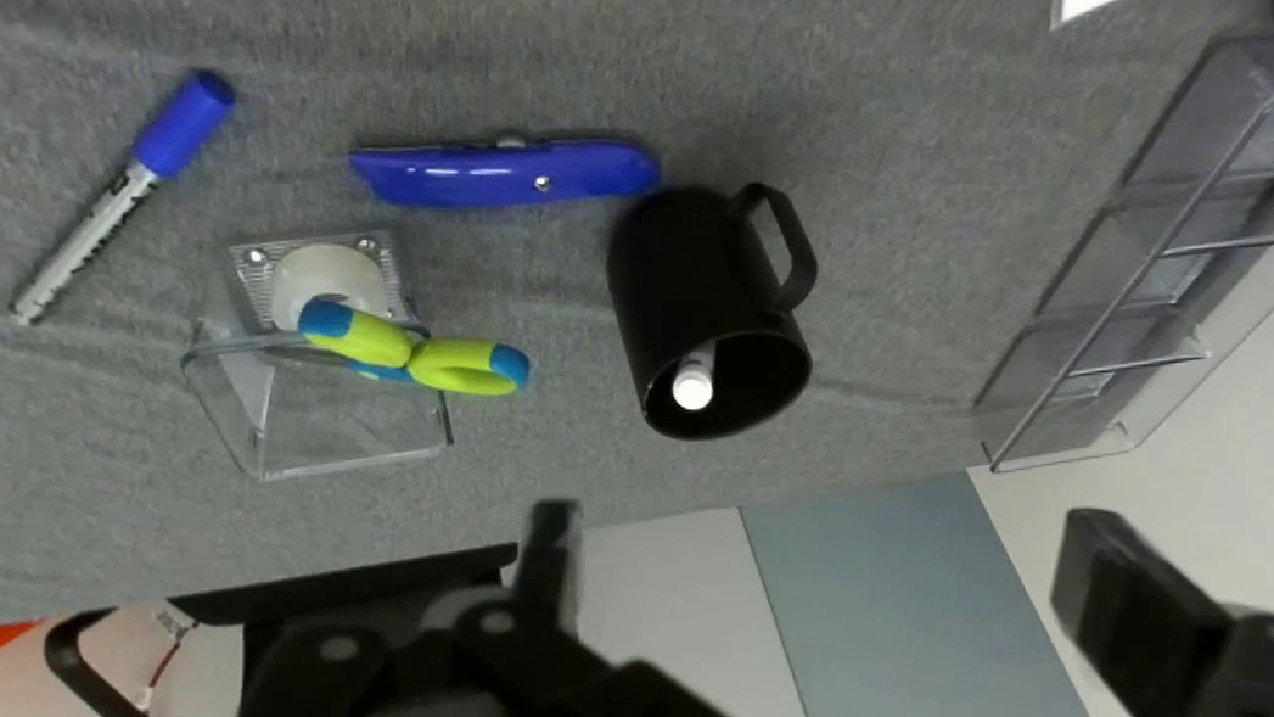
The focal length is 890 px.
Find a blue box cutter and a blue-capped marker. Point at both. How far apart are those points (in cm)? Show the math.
Blue box cutter: pixel (504, 173), depth ≈ 40.6 cm
Blue-capped marker: pixel (121, 196), depth ≈ 37.2 cm
Offset across the image ≈ 15.5 cm
Depth offset = 40.6 - 37.2 = 3.4 cm
Total distance = √(offset across the image² + depth offset²) = √(15.5² + 3.4²) = 15.9 cm
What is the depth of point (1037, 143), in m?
0.48
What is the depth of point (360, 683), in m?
0.10
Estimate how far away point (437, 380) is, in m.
0.38
